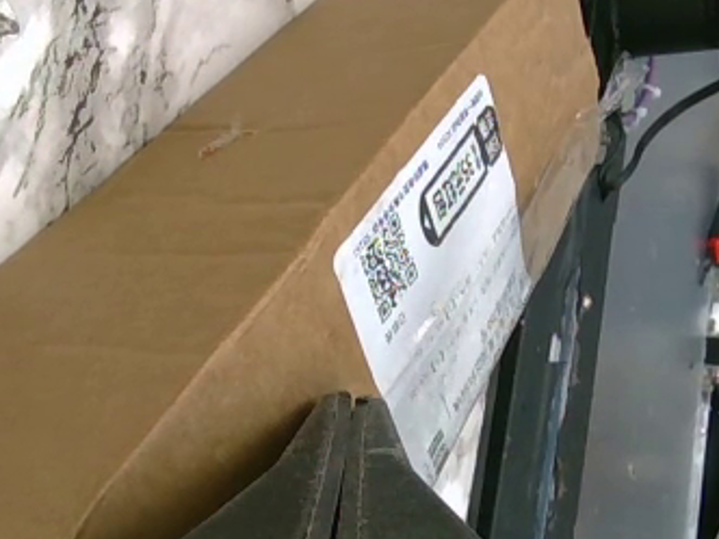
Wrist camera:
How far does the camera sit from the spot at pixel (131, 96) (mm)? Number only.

204

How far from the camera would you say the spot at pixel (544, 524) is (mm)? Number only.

460

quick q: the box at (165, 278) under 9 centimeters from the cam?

No.

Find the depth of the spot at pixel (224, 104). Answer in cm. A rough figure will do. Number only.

21

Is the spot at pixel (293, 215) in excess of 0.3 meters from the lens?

No.

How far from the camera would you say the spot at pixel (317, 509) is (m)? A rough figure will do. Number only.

0.09

